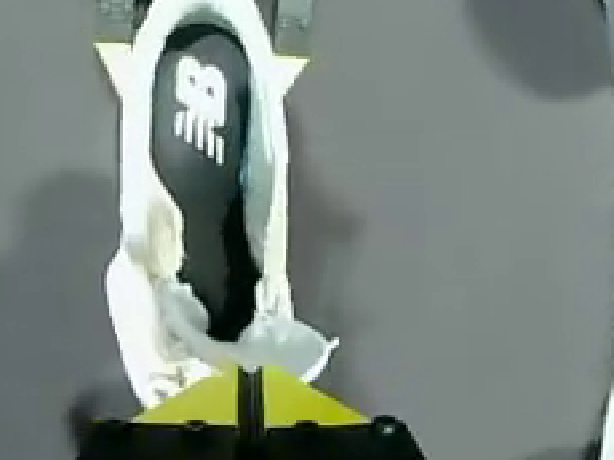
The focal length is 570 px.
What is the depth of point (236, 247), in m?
0.339
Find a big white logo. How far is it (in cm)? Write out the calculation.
Position in the image: (198, 121)
Opposite edges: (198, 149), (203, 64)
Size in pixels = sqrt((203 - 198)**2 + (149 - 64)**2) = 85 px
Actual size ~ 4.9 cm
Depth = focal length * actual size / size in pixels = 570 * 4.9 / 85 = 32.9 cm
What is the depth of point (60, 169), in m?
0.347
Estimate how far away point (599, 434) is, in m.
0.407
